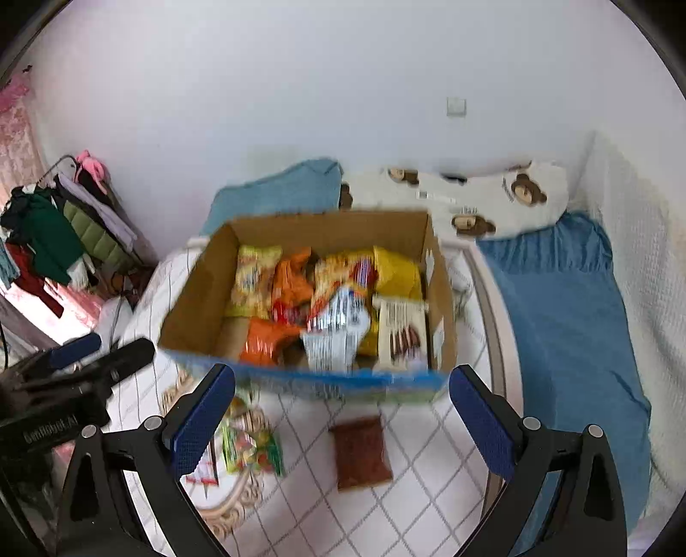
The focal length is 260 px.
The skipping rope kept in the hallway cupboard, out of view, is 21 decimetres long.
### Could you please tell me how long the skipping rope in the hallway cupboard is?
The skipping rope is 21 decimetres long.

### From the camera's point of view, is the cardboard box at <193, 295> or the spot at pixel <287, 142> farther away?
The spot at pixel <287, 142> is farther.

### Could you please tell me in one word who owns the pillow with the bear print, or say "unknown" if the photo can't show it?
Unknown

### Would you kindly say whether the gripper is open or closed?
It is open.

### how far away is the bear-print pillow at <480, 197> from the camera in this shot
The depth is 0.866 m.

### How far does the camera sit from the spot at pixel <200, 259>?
It's about 0.348 m away.

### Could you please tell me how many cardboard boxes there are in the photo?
There is one cardboard box.

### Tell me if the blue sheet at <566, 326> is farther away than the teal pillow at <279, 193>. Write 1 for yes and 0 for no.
0

